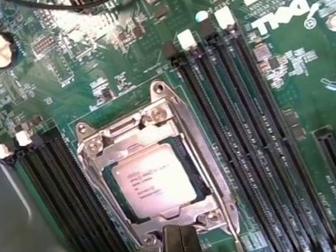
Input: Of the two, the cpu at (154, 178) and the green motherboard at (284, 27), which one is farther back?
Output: the cpu
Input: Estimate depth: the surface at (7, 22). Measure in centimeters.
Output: about 20.7cm
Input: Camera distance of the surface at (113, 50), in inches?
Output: about 7.7in
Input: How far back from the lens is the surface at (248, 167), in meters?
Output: about 0.192m
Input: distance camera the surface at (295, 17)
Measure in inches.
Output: about 6.8in
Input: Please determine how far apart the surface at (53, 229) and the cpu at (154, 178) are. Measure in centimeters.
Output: about 9.5cm
